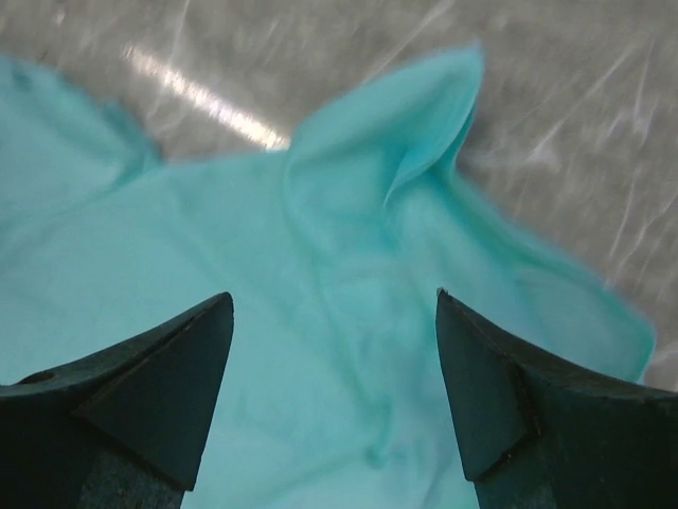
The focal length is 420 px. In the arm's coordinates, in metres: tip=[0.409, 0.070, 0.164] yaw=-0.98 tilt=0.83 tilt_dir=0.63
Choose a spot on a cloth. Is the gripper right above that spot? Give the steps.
Cloth: pixel (333, 238)
Going straight down, the gripper lands at: (350, 269)
Error right in the picture ≈ -0.011 m
Error up in the picture ≈ 0.022 m
Picture right, in the arm's axes = (cos(yaw), sin(yaw)) = (cos(-0.98), sin(-0.98)) = (0.557, -0.830)
Picture up, in the arm's axes = (-sin(yaw), cos(yaw)) = (0.830, 0.557)
Move = error right * picture right + error up * picture up = -0.011 * (0.557, -0.830) + 0.022 * (0.830, 0.557) = (0.012, 0.021) m
Target = tip + move = (0.409, 0.070) + (0.012, 0.021) = (0.421, 0.091) m
Distance to move = sqrt(0.012^2 + 0.021^2) = 0.024 m
Lined up (within 0.02 m)? 0.024 >= 0.02, so no
